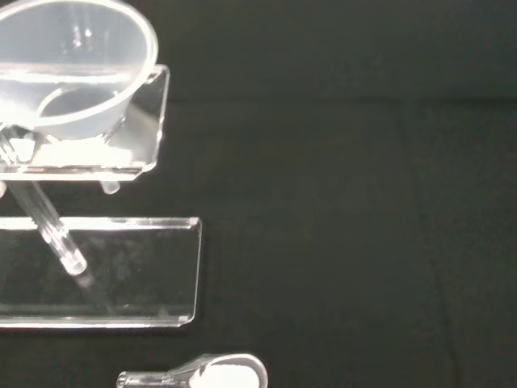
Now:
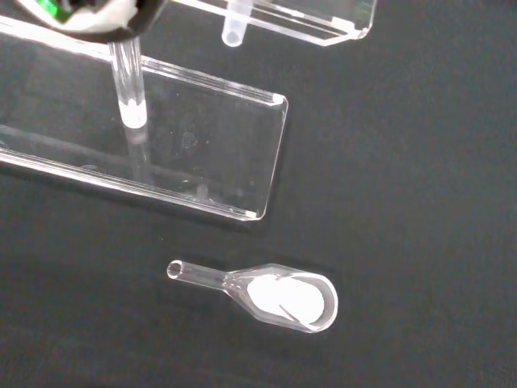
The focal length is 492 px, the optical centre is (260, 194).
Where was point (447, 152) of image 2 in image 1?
[339, 225]
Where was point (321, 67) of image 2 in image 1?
[224, 188]
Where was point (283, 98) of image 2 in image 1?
[197, 219]
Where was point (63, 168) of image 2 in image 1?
[25, 322]
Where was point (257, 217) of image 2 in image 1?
[188, 319]
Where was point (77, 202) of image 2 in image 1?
[39, 346]
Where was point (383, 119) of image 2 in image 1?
[281, 213]
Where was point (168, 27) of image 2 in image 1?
[97, 192]
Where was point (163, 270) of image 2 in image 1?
[115, 384]
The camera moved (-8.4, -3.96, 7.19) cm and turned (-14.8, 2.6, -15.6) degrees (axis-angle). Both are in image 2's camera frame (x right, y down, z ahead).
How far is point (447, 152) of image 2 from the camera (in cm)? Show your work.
In image 1: (339, 225)
Lens distortion: small
Without the rotation = (339, 225) rotated by (14.8, -2.6, 15.6) degrees = (323, 116)
Disparity in x = 323 - 447 = -124 px
Pixels from centre = 323 - 260 = 63 px
Depth = (focal length · move right - pixels from centre · move ahead) / disparity = (492 · (-8.4) - 63 · 7.19) / (-124) = (-4132.8 - 452.97) / (-124) = -4585.77 / (-124) = 37.0 cm
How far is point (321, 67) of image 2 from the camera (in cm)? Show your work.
In image 1: (224, 188)
Lens distortion: small
Without the rotation = (224, 188) rotated by (14.8, -2.6, 15.6) degrees = (221, 46)
Disparity in x = 221 - 321 = -100 px
Pixels from centre = 221 - 260 = -39 px
Depth = (focal length · move right - pixels from centre · move ahead) / disparity = (492 · (-8.4) - (-39) · 7.19) / (-100) = (-4132.8 - (-280.41)) / (-100) = -3852.39 / (-100) = 38.5 cm
